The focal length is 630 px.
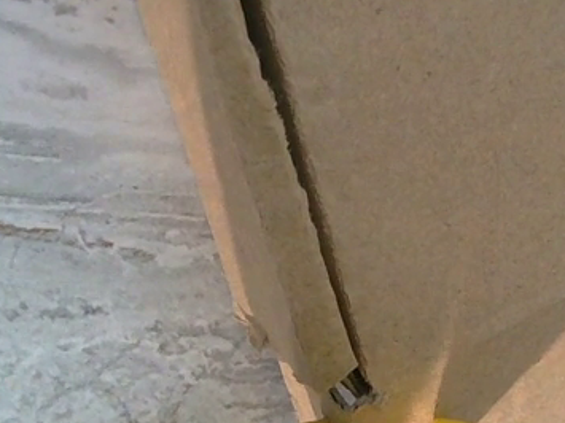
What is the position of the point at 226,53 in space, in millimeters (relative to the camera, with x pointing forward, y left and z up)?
(77, 6, 19)

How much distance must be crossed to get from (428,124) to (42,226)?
2.40 inches

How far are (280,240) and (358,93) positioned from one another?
2.1cm

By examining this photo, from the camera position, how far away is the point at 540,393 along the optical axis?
0.10 m

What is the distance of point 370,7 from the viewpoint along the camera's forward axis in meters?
0.08

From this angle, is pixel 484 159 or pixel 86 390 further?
pixel 86 390

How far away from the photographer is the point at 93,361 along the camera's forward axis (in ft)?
0.34

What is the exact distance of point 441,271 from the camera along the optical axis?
0.08m

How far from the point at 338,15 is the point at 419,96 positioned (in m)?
0.01

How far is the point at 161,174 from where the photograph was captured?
10.7cm

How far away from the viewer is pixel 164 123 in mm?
106

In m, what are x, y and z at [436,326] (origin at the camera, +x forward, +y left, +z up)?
(0.083, -0.021, -0.016)

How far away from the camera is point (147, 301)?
0.352ft

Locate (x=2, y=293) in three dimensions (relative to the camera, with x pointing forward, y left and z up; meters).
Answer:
(0.100, 0.042, -0.012)

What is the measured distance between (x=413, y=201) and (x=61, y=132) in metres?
0.06

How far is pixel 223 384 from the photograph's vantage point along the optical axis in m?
0.11

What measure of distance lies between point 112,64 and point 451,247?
6.0 centimetres

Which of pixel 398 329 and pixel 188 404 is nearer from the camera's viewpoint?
pixel 398 329

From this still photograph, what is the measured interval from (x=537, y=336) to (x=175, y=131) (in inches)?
2.63

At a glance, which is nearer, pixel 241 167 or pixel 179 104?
pixel 241 167

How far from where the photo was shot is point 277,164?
78 millimetres
